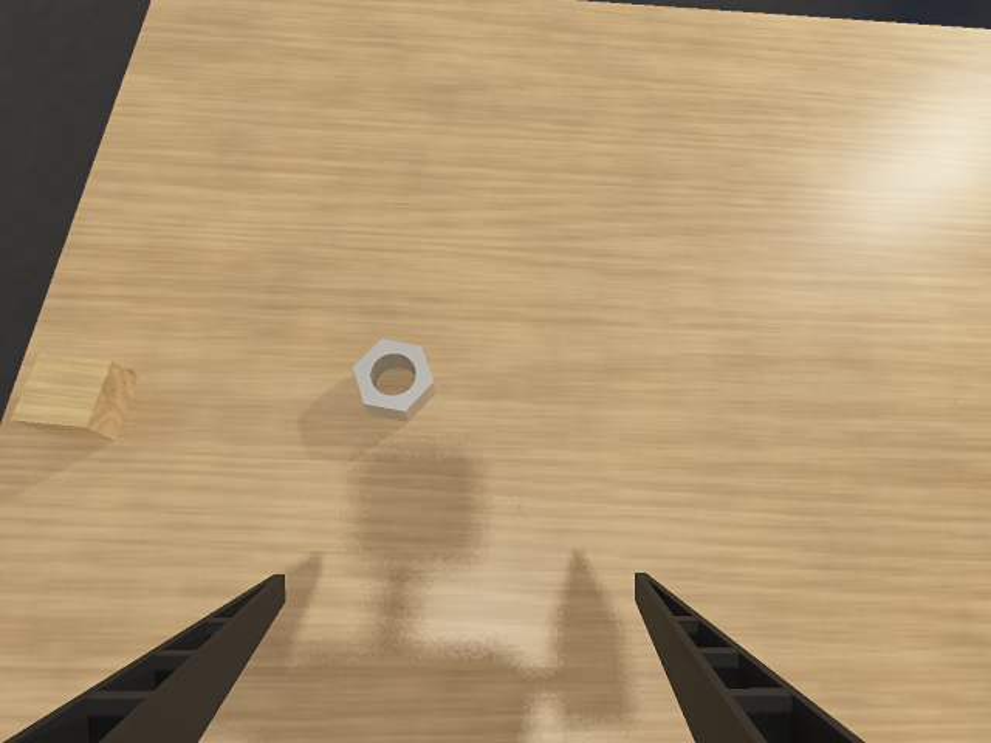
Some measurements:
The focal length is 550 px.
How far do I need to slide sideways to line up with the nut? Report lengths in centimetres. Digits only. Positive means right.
-4.1

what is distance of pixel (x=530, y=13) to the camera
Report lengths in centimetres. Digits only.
36.8

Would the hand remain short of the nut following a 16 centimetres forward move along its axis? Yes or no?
no

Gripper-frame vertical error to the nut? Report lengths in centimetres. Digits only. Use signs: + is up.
5.8

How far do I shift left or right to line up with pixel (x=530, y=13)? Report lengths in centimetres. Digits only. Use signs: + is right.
3.4

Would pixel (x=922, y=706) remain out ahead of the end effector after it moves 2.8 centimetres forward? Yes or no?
yes

